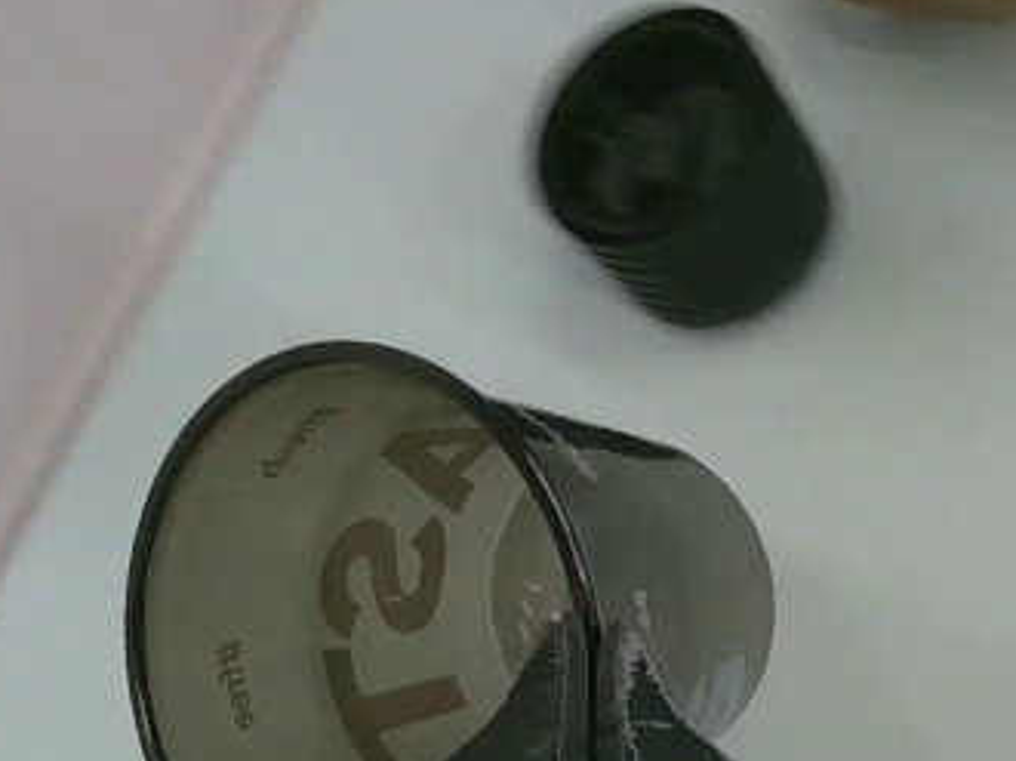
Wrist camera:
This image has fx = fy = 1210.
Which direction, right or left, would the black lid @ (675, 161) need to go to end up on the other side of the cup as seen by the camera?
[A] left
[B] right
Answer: A
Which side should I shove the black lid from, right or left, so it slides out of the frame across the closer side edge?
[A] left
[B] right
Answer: A
